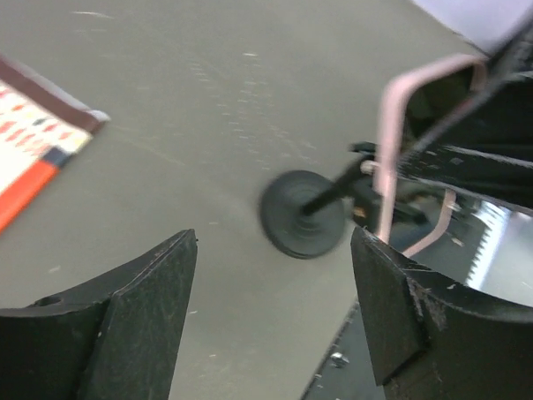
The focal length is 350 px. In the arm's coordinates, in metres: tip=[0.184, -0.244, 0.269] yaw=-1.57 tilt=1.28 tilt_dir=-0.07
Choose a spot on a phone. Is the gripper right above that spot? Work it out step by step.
Phone: pixel (425, 94)
Spot straight below the gripper: (221, 299)
Error right in the image ~ 0.096 m
Error up in the image ~ 0.098 m
Image right, in the arm's axes = (cos(yaw), sin(yaw)) = (cos(-1.57), sin(-1.57)) = (0.001, -1.000)
Image up, in the arm's axes = (-sin(yaw), cos(yaw)) = (1.000, 0.001)
Move = error right * image right + error up * image up = 0.096 * (0.001, -1.000) + 0.098 * (1.000, 0.001) = (0.098, -0.096) m
Goal = tip + move = (0.184, -0.244) + (0.098, -0.096) = (0.282, -0.340) m
Distance to move = sqrt(0.098**2 + (-0.096)**2) = 0.137 m
Lined up (within 0.02 m)? 0.137 >= 0.02, so no
